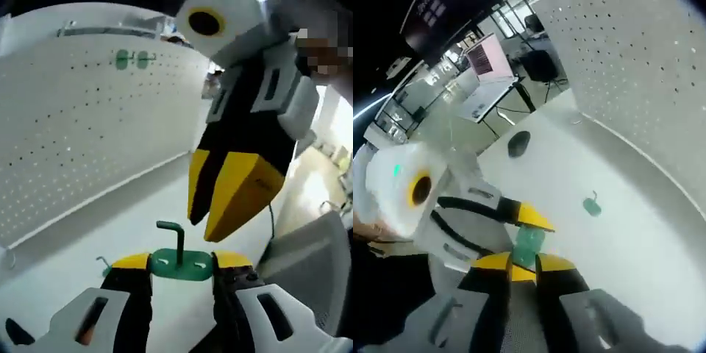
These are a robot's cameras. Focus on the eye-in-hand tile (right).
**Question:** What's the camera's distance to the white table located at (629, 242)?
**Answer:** about 9.3 in

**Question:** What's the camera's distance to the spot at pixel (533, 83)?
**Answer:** about 98.7 in

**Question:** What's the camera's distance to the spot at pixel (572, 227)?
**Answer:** about 12.1 in

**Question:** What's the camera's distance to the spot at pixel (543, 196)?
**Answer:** about 14.8 in

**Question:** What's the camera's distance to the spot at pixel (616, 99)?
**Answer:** about 10.5 in

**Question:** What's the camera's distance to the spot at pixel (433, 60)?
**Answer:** about 139.7 in

